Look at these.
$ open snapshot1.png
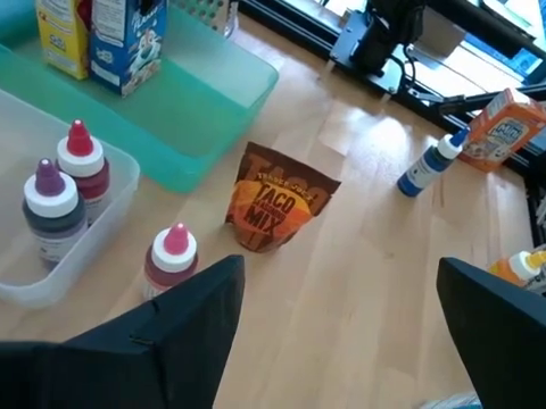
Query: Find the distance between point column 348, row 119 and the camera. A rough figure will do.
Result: ~54 centimeters
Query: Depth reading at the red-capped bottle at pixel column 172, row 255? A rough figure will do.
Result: ~24 centimeters
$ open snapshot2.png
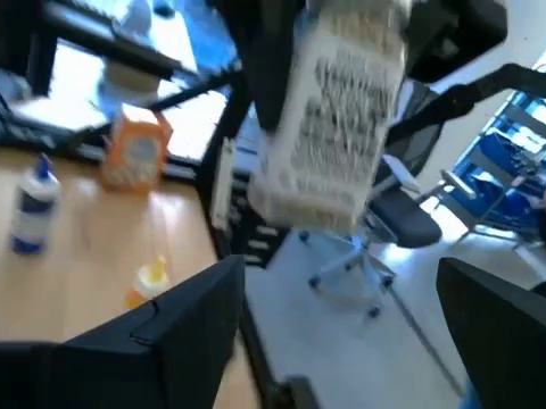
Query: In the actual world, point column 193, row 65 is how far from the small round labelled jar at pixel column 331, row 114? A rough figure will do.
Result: ~97 centimeters
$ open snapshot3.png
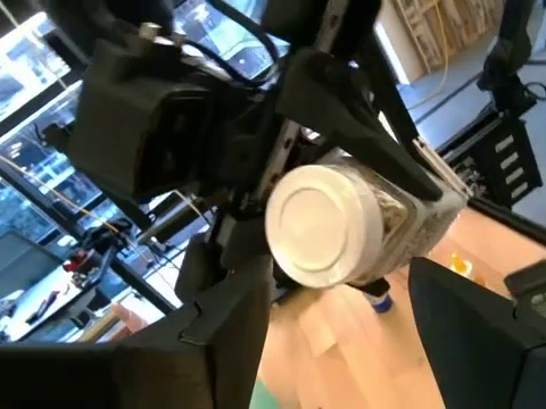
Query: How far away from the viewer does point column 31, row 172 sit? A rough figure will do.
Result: ~308 centimeters
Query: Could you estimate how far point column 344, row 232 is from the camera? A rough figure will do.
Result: ~13 centimeters
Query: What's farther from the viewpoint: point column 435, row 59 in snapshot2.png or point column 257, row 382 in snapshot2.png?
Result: point column 257, row 382 in snapshot2.png
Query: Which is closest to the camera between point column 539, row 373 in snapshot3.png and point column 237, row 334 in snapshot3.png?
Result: point column 539, row 373 in snapshot3.png
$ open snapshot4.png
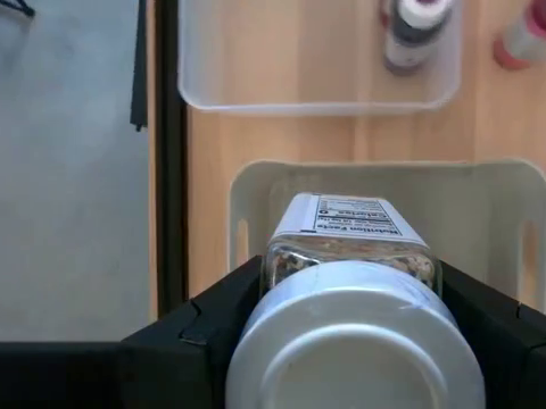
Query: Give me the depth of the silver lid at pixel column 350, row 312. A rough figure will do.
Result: ~6 centimeters
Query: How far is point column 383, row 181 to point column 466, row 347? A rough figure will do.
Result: ~24 centimeters
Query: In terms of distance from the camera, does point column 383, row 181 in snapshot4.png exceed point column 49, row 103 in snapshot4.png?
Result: nope
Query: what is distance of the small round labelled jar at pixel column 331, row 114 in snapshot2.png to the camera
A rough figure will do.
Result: ~14 centimeters
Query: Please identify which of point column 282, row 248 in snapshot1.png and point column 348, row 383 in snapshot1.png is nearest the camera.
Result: point column 348, row 383 in snapshot1.png
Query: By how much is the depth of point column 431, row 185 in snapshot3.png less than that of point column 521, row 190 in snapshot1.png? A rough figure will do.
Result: 46 centimeters
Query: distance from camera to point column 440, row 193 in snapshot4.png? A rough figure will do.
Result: ~28 centimeters
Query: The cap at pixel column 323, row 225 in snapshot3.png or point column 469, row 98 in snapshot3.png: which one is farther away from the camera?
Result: point column 469, row 98 in snapshot3.png
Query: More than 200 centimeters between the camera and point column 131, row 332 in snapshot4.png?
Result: nope
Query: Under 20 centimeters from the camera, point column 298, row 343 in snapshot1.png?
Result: nope
